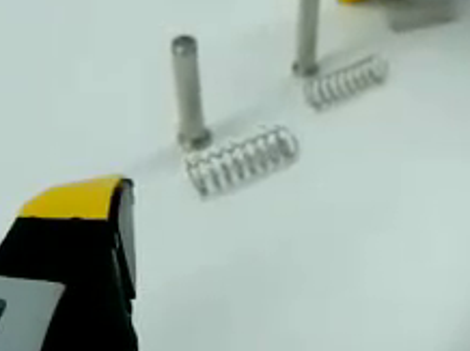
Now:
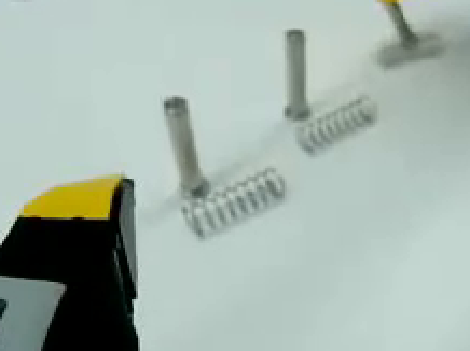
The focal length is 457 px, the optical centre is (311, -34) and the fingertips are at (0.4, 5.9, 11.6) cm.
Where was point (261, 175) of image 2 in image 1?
[269, 133]
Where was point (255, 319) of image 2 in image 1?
[259, 286]
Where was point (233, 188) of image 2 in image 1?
[240, 145]
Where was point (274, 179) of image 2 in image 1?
[282, 138]
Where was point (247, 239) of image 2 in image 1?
[252, 203]
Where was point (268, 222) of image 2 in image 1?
[273, 186]
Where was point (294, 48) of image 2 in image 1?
[307, 0]
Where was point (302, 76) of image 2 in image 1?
[313, 31]
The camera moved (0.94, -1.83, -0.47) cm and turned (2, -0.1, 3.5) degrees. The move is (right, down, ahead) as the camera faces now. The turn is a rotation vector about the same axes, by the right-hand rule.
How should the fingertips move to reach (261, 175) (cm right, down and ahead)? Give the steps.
In image 1: (269, 133)
Lens distortion: too large to triangulate
Depth by eye: about 21.6 cm
Right of the camera: about -2.6 cm
Down from the camera: about 10.7 cm
Offset = (right, down, depth) - fingertips = (-2.6, 10.7, 21.6) - (0.4, 5.9, 11.6) = (-3.0, 4.8, 10.0) cm
Between the fingers? no
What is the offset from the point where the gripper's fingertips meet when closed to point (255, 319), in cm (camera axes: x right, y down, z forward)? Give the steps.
In image 1: (259, 286)
Lens distortion: too large to triangulate
Depth by eye: about 14.4 cm
Right of the camera: about -2.3 cm
Down from the camera: about 14.4 cm
Offset = (right, down, depth) - fingertips = (-2.3, 14.4, 14.4) - (0.4, 5.9, 11.6) = (-2.7, 8.5, 2.8) cm
Between the fingers? no
